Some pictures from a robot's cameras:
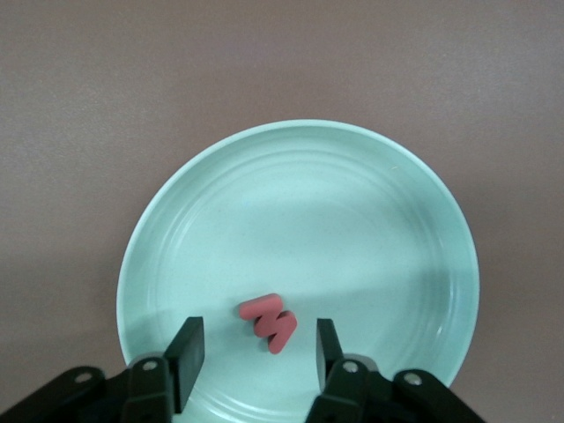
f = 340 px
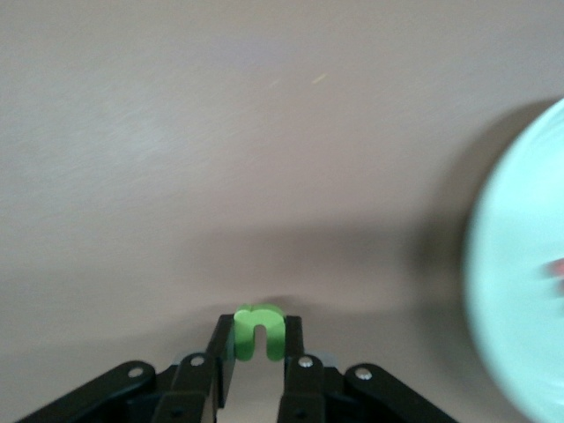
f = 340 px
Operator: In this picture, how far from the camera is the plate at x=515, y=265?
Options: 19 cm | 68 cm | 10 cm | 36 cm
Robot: 19 cm
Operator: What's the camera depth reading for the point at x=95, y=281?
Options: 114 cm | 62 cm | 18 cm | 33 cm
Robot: 18 cm
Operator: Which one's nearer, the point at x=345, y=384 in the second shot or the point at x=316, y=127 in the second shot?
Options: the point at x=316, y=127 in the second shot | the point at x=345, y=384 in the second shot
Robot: the point at x=345, y=384 in the second shot
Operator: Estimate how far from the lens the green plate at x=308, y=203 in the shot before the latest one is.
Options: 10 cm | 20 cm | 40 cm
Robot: 20 cm
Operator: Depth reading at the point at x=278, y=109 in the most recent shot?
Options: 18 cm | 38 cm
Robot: 18 cm
